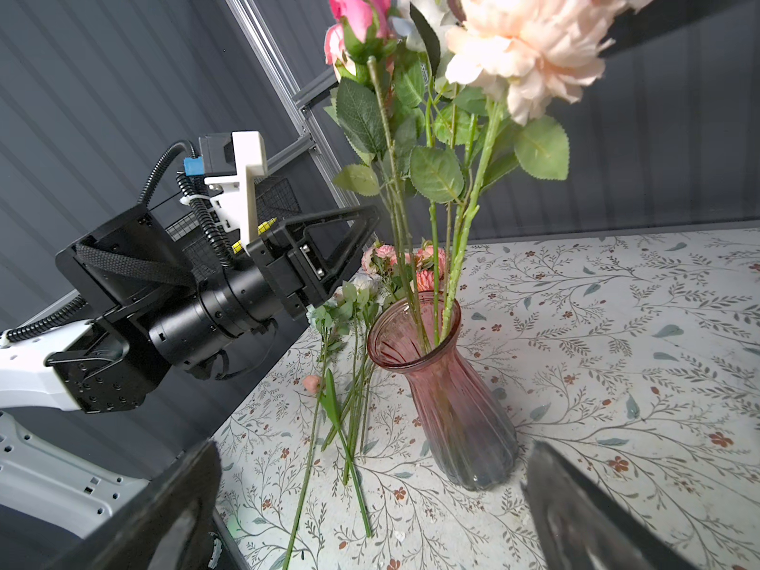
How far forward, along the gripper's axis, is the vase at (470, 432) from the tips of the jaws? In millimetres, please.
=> 166 millimetres.
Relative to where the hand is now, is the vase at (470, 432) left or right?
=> Right.
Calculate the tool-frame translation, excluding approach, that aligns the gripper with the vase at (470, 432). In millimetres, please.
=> 104 millimetres to the right / 196 millimetres down.
